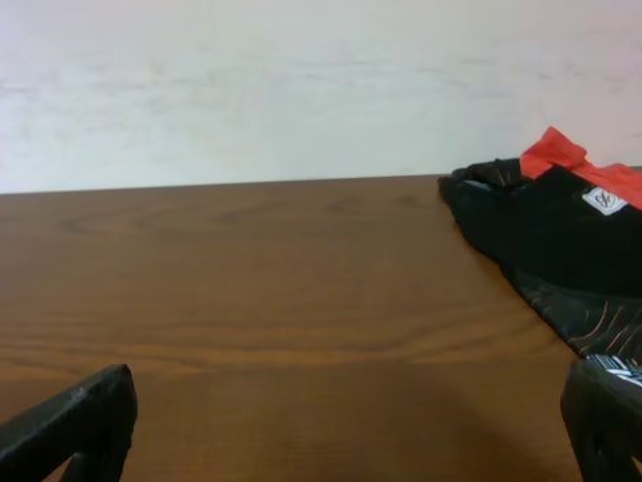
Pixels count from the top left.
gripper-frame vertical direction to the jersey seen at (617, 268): down
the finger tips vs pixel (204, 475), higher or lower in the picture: higher
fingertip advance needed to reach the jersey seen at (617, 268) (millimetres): 270
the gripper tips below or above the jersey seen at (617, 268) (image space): below
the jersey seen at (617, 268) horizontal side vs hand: right
